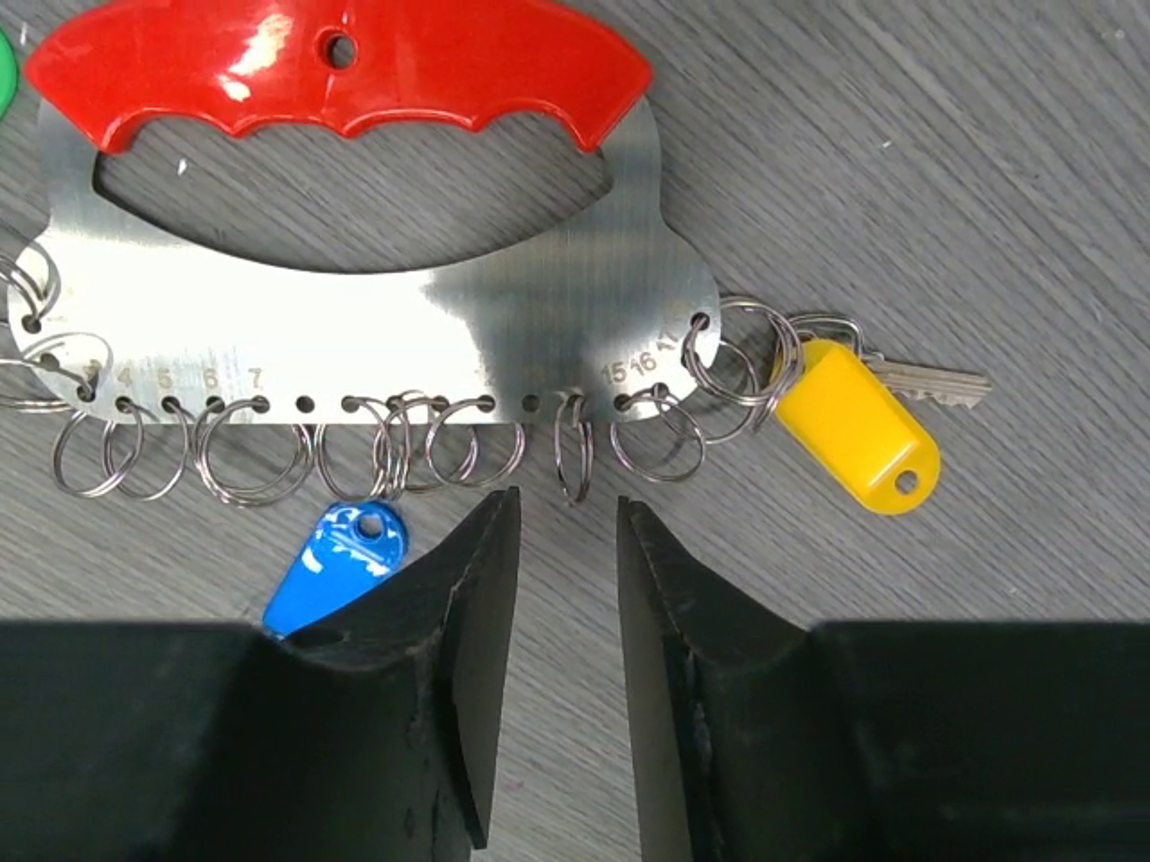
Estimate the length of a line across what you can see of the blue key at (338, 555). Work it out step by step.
Physical size ~ 4.1 cm
Edge pixels: (268, 603), (400, 515)
Apparent size = sqrt((400 - 268)**2 + (603 - 515)**2) = 159 px
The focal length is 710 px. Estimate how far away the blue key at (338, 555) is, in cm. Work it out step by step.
Depth = focal length * physical size / apparent size = 710 * 4.1 / 159 = 18.3 cm
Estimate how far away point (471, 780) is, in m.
0.085
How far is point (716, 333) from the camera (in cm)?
15.5
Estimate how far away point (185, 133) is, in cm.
14.2
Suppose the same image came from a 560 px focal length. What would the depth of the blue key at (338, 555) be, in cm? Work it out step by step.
Depth = focal length * physical size / apparent size = 560 * 4.1 / 159 = 14.4 cm
